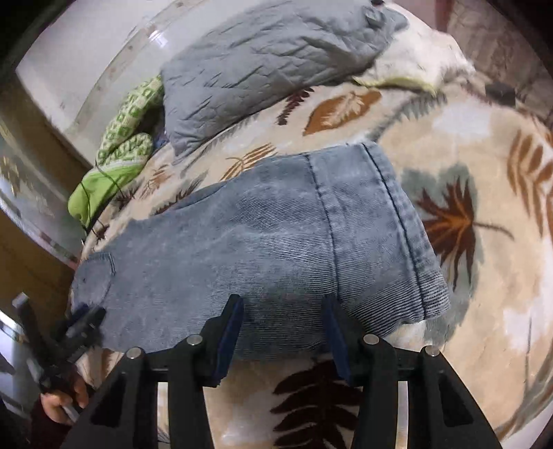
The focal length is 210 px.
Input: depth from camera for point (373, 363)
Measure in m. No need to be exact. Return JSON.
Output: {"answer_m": 0.06}
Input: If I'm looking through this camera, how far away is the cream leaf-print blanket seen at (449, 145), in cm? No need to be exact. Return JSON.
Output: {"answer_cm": 15}
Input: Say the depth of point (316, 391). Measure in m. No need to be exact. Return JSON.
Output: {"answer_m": 0.10}
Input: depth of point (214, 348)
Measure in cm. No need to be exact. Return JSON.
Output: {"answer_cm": 7}
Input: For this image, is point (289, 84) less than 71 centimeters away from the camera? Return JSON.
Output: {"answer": true}
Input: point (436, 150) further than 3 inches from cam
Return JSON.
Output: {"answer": true}
